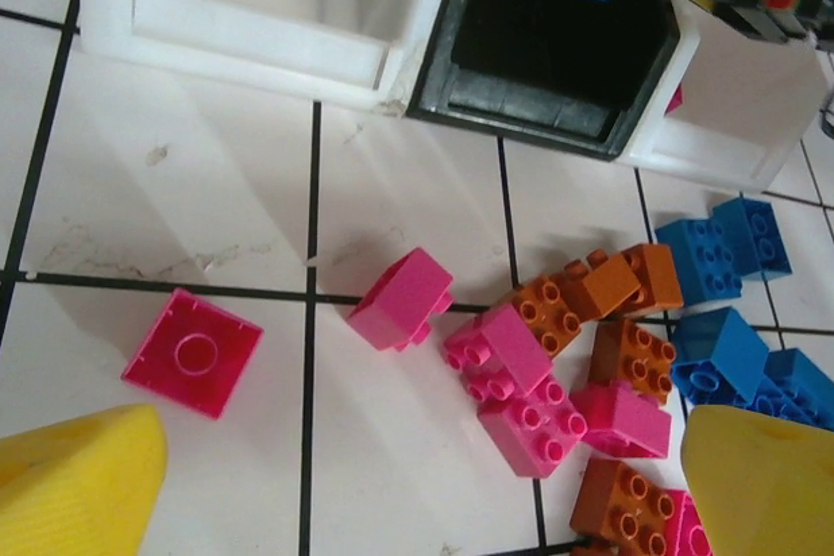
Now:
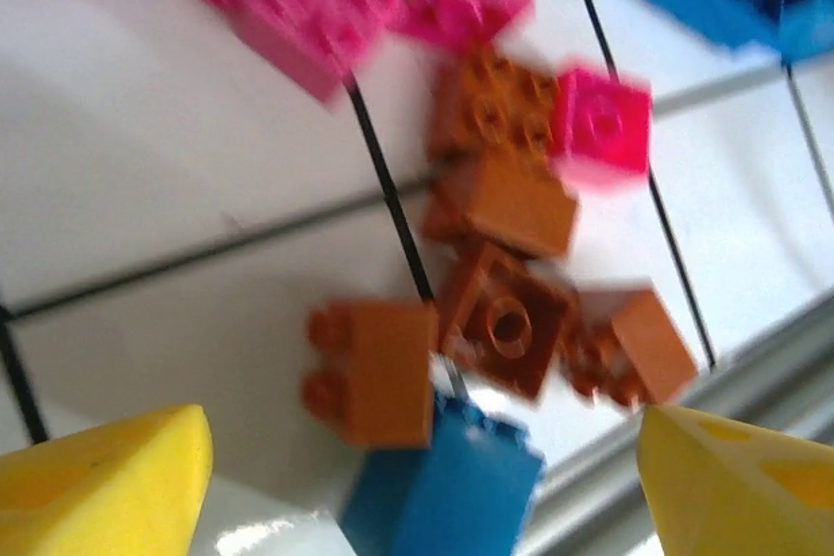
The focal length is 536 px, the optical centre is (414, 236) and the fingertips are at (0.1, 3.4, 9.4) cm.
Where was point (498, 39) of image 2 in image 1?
[635, 460]
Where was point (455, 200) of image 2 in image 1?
out of view
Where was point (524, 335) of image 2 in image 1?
out of view
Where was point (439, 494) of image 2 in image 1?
out of view
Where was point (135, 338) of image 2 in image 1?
out of view
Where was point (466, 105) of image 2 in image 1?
[614, 511]
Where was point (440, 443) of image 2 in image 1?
out of view
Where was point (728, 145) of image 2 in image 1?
out of view
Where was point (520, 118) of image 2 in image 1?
[646, 527]
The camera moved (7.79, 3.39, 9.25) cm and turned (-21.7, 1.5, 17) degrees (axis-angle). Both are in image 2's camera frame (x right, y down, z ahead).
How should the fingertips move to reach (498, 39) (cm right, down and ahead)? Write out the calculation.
Same point in image 1: (635, 460)
Lens distortion: small
Corrected for the turn = (635, 460) rotated by (21.7, -1.5, -17) degrees = (630, 181)
Shift in y = 181 - 39 = 142 px
Pixels from centre = 181 - 236 = -55 px
Depth = (focal length × move down - pixels from centre × move ahead) / shift = (536 × 3.39 - (-55) × 9.25) / 142 = (1817.04 - (-508.75)) / 142 = 2325.79 / 142 = 16.4 cm
Right of the camera = (x - centre x) × depth / focal length = (498 - 414) × 16.4 / 536 = 2.6 cm
Down from the camera = (y - centre y) × depth / focal length = (39 - 236) × 16.4 / 536 = -6.0 cm
Offset = (right, down, depth) - fingertips = (2.6, -6.0, 16.4) - (0.1, 3.4, 9.4) = (2.5, -9.4, 7.0) cm
Between the fingers? no
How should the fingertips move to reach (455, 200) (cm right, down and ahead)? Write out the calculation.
Same point in image 1: out of view, so can't triangulate
Depth by eye ≈ 14.2 cm
Right of the camera = (x - centre x) × depth / focal length = (455 - 414) × 14.2 / 536 = 1.1 cm
Down from the camera = (y - centre y) × depth / focal length = (200 - 236) × 14.2 / 536 = -1.0 cm
Offset = (right, down, depth) - fingertips = (1.1, -1.0, 14.2) - (0.1, 3.4, 9.4) = (1.0, -4.4, 4.8) cm
Between the fingers? no
